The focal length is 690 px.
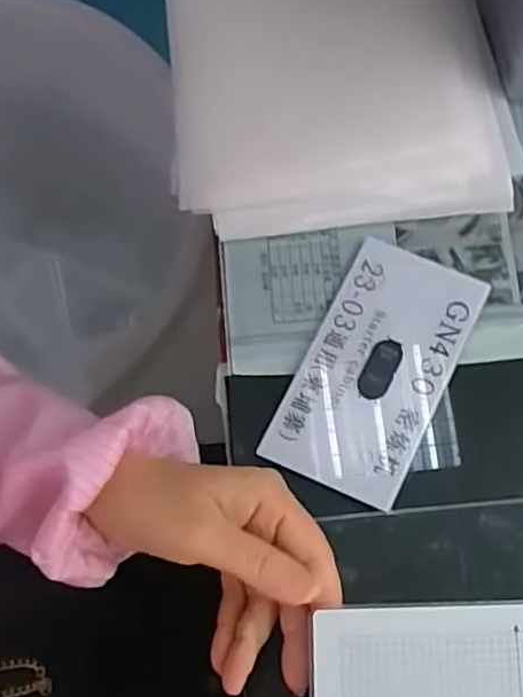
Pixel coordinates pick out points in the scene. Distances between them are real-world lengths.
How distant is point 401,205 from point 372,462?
164 millimetres

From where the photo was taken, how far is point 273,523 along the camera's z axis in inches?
11.58

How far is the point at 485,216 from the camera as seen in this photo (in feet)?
1.402

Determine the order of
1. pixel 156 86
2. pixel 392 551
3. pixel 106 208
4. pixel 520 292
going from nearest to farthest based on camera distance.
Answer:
pixel 392 551 < pixel 520 292 < pixel 156 86 < pixel 106 208

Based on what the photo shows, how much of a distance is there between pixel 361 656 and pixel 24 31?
0.763 metres

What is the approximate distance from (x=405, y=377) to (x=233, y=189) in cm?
15.7

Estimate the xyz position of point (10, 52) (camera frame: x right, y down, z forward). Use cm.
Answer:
(-25.2, -29.5, 84.6)

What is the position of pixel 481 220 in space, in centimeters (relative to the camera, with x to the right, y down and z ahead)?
(13.5, -7.5, 42.7)

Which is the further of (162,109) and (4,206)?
(4,206)

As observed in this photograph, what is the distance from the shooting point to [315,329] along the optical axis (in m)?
0.410

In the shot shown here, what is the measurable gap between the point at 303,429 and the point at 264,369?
4.6 centimetres

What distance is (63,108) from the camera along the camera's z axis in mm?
878

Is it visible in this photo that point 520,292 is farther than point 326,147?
No

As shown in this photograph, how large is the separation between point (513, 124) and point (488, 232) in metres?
0.078

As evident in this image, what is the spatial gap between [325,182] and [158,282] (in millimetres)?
544

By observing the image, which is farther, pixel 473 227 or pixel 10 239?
pixel 10 239

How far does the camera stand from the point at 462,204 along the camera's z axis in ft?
1.412

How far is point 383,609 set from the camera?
0.917ft

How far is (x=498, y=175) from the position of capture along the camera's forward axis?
0.436 metres

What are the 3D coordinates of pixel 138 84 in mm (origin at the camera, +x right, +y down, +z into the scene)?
(-123, -271, 842)

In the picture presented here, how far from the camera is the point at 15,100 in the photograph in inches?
34.53

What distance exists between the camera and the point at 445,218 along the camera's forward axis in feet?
1.413

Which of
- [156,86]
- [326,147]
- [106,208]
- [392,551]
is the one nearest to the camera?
[392,551]
